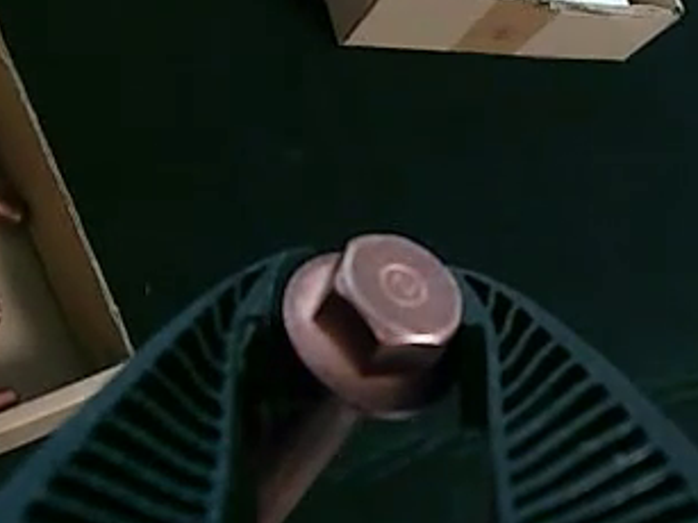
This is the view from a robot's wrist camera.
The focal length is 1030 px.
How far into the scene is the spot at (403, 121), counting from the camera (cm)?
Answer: Maybe 52.1 cm.
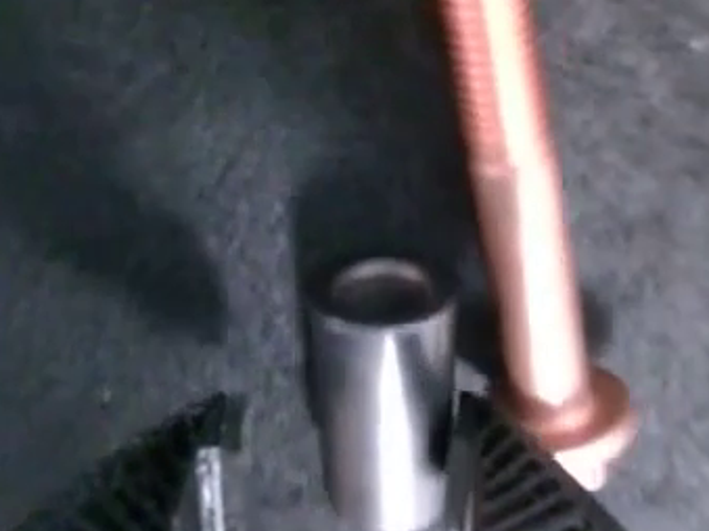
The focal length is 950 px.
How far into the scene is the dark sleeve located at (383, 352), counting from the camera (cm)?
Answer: Maybe 12.0 cm.
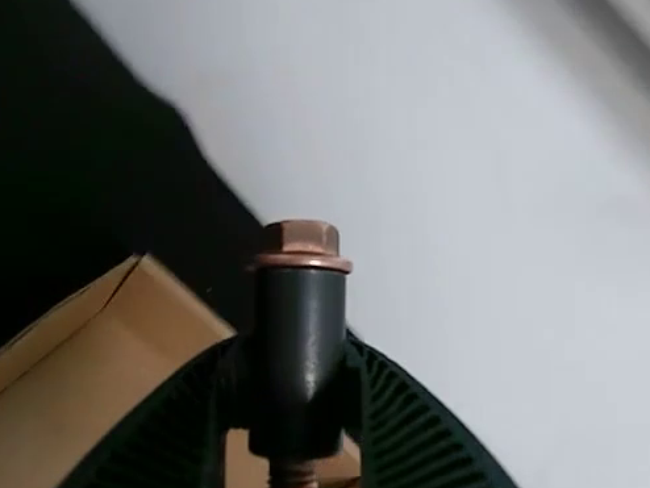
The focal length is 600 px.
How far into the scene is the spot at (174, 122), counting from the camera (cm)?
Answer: Maybe 38.8 cm.
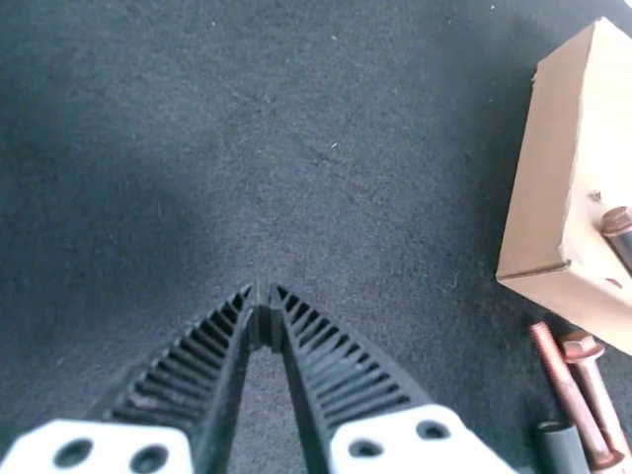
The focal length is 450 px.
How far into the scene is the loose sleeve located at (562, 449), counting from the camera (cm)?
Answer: Maybe 18.0 cm.
